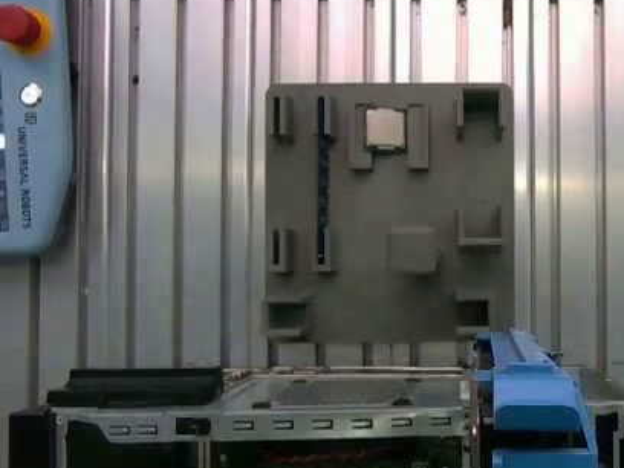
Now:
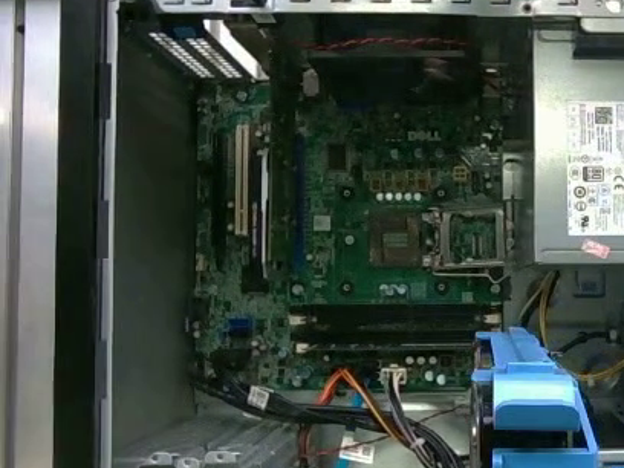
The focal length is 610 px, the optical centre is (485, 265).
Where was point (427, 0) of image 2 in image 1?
[368, 425]
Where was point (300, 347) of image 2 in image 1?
out of view
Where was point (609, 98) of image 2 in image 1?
out of view
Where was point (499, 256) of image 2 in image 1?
out of view
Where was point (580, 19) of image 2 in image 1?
hidden
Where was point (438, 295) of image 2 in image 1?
out of view
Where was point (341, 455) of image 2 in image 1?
out of view
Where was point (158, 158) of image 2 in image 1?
out of view
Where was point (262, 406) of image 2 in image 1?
out of view
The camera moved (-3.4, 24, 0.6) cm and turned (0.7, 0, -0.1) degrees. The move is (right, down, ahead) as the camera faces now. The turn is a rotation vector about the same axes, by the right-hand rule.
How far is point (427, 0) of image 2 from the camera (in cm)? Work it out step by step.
Match in image 1: (368, 425)
Lens distortion: small
Corrected for the turn = (368, 425) rotated by (-0.7, 0, 0.1) degrees = (367, 433)
Disparity in y = 433 − 0 = 433 px
Pixels from centre = 433 − 265 = 168 px
Depth = (focal length × move down − pixels from centre × move ahead) ÷ disparity = (610 × 24 − 168 × 0.6) ÷ 433 = (14640 − 100.8) ÷ 433 = 14539.2 ÷ 433 = 33.6 cm
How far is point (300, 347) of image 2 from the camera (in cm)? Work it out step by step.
Match in image 1: out of view, so can't triangulate
Depth ≈ 45.4 cm
